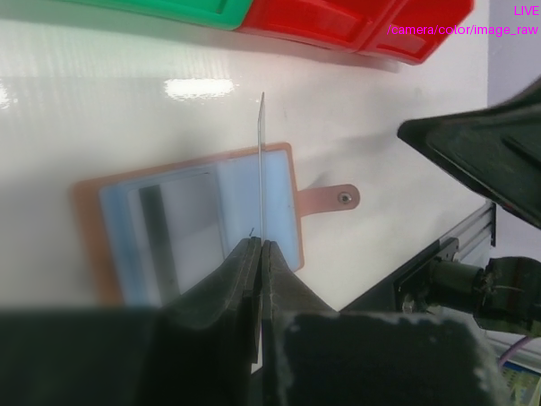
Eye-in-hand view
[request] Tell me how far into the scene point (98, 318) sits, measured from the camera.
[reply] 3.3 cm
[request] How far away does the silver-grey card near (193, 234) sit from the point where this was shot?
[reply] 21.5 cm
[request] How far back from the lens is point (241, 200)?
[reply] 24.2 cm
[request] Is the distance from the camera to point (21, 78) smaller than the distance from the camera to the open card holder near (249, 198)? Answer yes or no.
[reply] yes
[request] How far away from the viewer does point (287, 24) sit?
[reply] 21.6 cm
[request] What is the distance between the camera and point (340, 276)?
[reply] 34.2 cm
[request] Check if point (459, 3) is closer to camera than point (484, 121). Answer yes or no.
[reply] no
